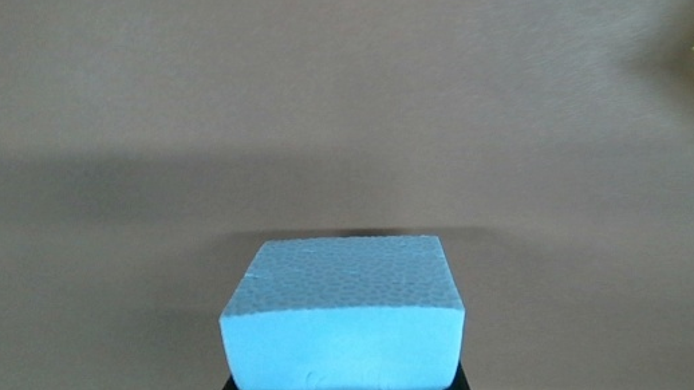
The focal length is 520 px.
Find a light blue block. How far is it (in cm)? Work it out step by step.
Pixel: (342, 329)
Edges: (231, 369), (454, 369)
Size in pixels = 454 − 231 = 223 px
Real size ≈ 5.5 cm
Distance from the camera = focal length × real size ÷ size in pixels = 520 × 5.5 ÷ 223 = 12.8 cm
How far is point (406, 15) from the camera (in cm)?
20.9
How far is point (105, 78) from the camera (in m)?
0.214
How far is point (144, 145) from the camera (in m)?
0.217
